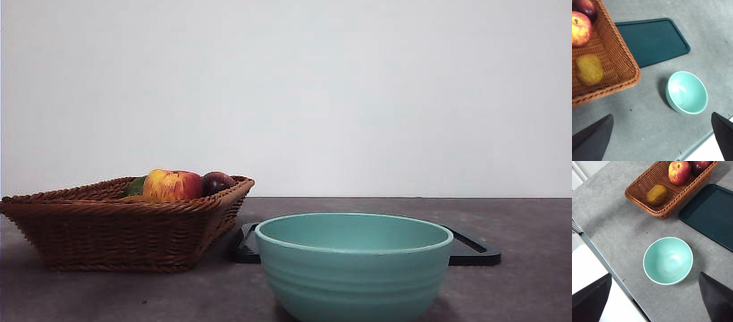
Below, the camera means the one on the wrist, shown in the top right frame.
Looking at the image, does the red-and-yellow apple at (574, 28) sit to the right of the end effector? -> no
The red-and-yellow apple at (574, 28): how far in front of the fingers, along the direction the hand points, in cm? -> That'd be 23.2 cm.
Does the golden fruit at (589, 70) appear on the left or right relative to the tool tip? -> Left, that's it.
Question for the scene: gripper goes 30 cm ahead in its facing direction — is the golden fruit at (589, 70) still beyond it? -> no
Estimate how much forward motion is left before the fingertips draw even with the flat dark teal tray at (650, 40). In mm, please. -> The flat dark teal tray at (650, 40): 406 mm.
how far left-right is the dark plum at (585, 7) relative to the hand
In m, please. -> 0.184 m left, roughly.
